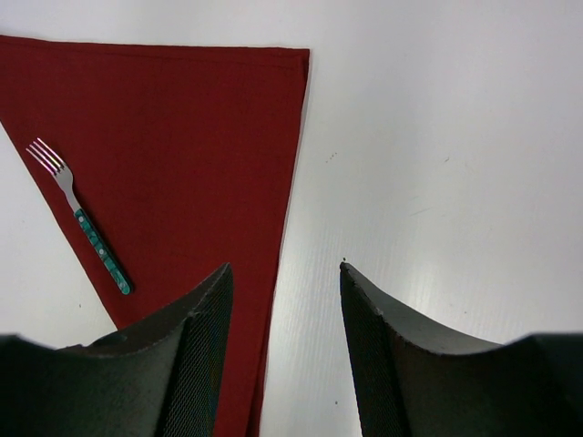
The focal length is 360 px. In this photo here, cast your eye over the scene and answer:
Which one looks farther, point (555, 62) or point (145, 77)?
point (145, 77)

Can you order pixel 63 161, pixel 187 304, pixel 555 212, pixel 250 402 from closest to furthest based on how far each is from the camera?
pixel 187 304
pixel 555 212
pixel 250 402
pixel 63 161

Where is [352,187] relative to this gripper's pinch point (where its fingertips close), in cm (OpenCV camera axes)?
(6.3, -5.2, 19.3)

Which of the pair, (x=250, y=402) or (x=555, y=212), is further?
(x=250, y=402)

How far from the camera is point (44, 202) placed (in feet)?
1.426

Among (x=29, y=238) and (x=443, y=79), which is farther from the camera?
(x=29, y=238)

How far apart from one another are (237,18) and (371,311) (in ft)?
1.230

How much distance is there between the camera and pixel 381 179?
33.6 cm

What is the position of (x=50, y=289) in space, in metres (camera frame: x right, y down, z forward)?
(-0.293, 0.085, 0.432)

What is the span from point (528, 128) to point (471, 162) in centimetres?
5.4

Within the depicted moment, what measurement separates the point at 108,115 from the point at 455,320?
1.401 ft

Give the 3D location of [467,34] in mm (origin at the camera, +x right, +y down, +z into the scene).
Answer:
(161, -168, 319)

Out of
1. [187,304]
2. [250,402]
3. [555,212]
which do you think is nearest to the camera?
[187,304]

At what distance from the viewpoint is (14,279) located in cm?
44.6

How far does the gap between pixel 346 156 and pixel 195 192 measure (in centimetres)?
16.4

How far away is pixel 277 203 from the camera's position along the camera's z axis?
1.180 ft

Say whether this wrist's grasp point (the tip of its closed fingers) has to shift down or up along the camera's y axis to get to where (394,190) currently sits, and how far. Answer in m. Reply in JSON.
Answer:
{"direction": "up", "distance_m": 0.048}

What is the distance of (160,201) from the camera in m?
0.392

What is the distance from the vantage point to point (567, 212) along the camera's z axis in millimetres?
299

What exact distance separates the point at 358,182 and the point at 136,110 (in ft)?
0.859

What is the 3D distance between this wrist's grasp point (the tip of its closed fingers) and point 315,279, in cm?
20.7

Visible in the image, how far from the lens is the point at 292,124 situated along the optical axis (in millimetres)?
356

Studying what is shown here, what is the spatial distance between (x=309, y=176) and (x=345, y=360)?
0.183m

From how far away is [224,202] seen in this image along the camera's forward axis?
1.225 ft

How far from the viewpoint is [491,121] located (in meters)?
0.314

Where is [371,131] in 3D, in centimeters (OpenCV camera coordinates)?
(7.7, -8.4, 33.8)

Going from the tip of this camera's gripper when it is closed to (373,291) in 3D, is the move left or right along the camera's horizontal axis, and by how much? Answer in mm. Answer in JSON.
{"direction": "right", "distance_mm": 28}
